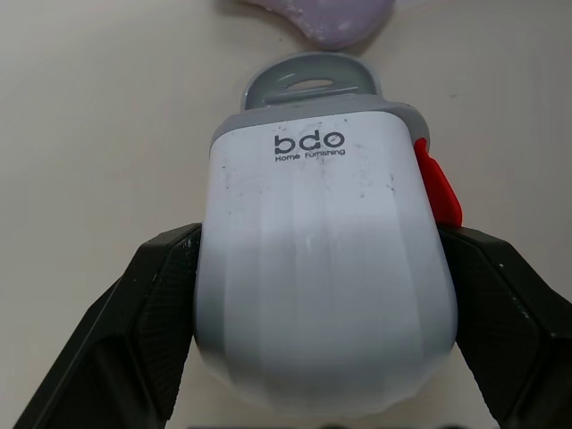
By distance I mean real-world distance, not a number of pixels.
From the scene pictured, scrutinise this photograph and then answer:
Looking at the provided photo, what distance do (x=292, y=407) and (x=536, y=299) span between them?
5.0 centimetres

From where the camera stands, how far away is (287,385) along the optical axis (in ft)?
0.225

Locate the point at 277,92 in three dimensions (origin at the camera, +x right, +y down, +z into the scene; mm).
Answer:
(-4, -44, 124)

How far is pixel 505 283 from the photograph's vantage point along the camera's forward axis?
0.064 meters

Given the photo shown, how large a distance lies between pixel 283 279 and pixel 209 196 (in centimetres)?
3.3

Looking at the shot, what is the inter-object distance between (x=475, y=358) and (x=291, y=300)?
0.043m

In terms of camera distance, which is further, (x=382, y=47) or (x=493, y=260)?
(x=382, y=47)

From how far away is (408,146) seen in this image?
0.093 m

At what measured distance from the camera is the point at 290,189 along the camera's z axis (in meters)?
0.084

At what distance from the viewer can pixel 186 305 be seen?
82 mm

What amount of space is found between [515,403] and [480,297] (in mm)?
20

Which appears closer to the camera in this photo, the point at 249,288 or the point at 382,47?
the point at 249,288

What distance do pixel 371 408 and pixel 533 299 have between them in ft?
0.125

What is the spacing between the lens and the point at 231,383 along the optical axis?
0.074 metres

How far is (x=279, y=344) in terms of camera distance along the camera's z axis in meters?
0.069

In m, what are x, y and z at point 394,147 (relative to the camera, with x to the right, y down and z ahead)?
(0.027, -0.018, 0.090)

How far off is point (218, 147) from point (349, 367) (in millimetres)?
67

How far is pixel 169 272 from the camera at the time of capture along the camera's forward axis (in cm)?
7.4

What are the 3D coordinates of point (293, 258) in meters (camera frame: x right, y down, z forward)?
(0.001, 0.009, 0.075)

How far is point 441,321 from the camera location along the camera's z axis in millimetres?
70
